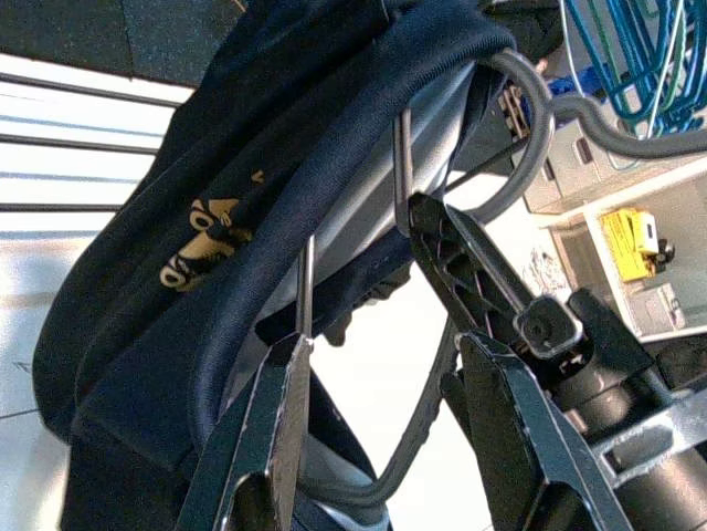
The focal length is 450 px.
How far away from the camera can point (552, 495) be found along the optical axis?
6.7 cm

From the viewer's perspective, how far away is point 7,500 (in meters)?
0.645

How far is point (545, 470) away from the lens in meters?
0.068

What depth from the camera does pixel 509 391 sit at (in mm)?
81

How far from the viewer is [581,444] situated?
73 mm

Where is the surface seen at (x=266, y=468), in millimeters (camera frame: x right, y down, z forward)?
(-14, 32, 70)

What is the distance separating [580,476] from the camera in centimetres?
6.6

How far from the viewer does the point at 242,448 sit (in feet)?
0.237

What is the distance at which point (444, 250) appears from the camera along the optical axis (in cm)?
14.5

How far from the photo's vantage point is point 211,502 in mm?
65
